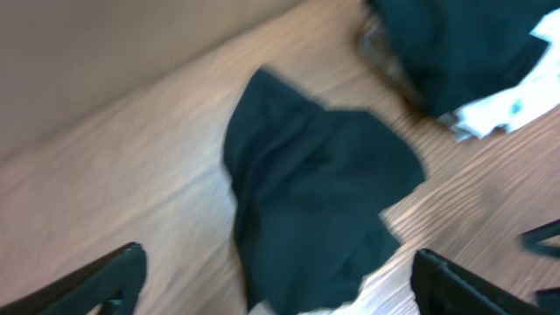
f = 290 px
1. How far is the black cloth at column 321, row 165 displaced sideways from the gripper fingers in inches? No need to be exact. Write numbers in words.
Right by two inches.
